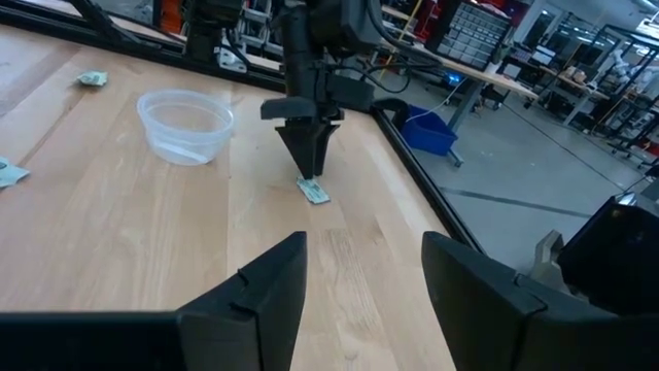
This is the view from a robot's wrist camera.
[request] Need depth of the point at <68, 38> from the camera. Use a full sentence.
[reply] The image puts the point at <68, 38> at a depth of 0.534 m.
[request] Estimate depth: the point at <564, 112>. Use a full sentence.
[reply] Looking through the camera, the point at <564, 112> is about 5.181 m away.
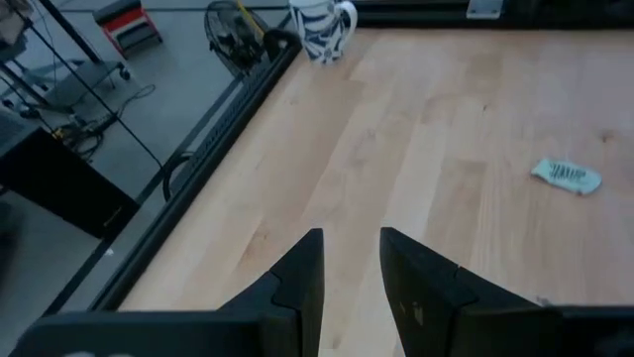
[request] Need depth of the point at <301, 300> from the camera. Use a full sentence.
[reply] The image puts the point at <301, 300> at a depth of 0.061 m.
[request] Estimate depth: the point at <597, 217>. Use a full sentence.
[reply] Looking through the camera, the point at <597, 217> is about 0.302 m away.
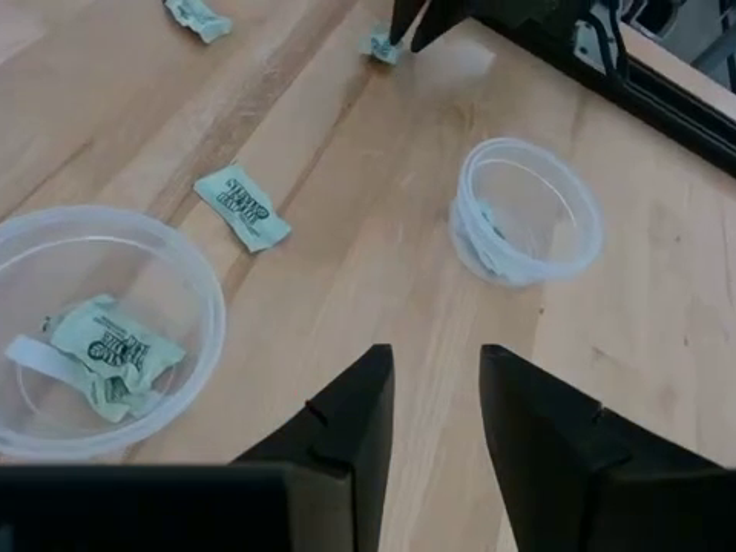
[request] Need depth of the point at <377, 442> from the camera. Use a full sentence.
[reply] The image puts the point at <377, 442> at a depth of 0.076 m.
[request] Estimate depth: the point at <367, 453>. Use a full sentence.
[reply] Looking through the camera, the point at <367, 453> is about 0.066 m away.
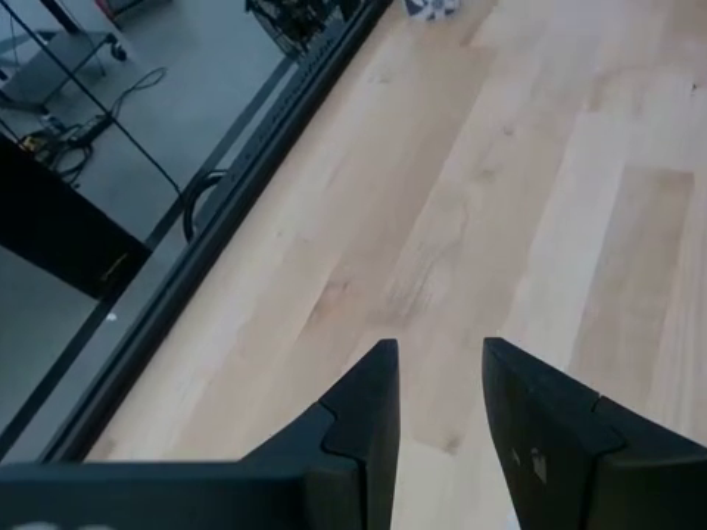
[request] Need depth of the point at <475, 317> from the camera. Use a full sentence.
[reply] The image puts the point at <475, 317> at a depth of 0.316 m.
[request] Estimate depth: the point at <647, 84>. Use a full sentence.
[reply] Looking through the camera, the point at <647, 84> is about 0.376 m away.
